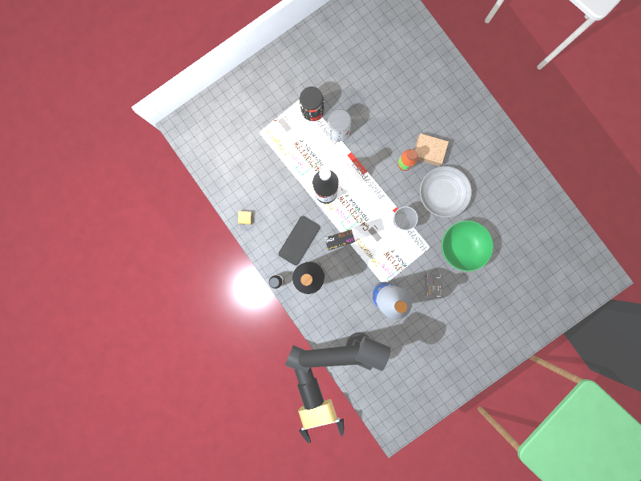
In this image, is the can at (339, 125) over 0.56 meters away from the camera?
Answer: Yes
please estimate depth for the bottle at (308, 277)
Use a full sentence.
Answer: The bottle at (308, 277) appears at a camera distance of 0.98 meters.
Depth to the cup at (405, 218), please. Use a full sentence.
Answer: The range from the camera to the cup at (405, 218) is 1.29 meters.
Depth estimate for the bowl at (445, 191), please. Use a full sentence.
Answer: The distance from the camera to the bowl at (445, 191) is 1.29 meters.
How far away does the spot at pixel (461, 204) sit from the point where this was shot? Use a full sentence.
Answer: The spot at pixel (461, 204) sits 1.27 meters from the camera.
Compute the norm of the vector from the can at (339, 125) to the bowl at (445, 191). Use a full sentence.
Answer: The distance of the can at (339, 125) from the bowl at (445, 191) is about 0.42 meters.
Measure the cup at (405, 218) to the bottle at (308, 277), straight line. Use a full sentence.
Answer: The distance separating the cup at (405, 218) and the bottle at (308, 277) is roughly 0.47 meters.
